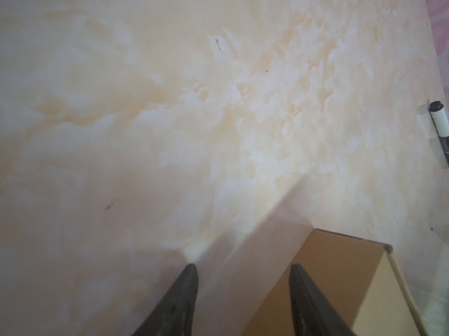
approach-axis distance from the gripper tips to the black-and-white marker pen at pixel column 437, row 110	25cm
the black-and-white marker pen at pixel column 437, row 110 L/R of the fingertips	Right
gripper line to the black-and-white marker pen at pixel column 437, row 110, vertical (wrist cam)	3cm up
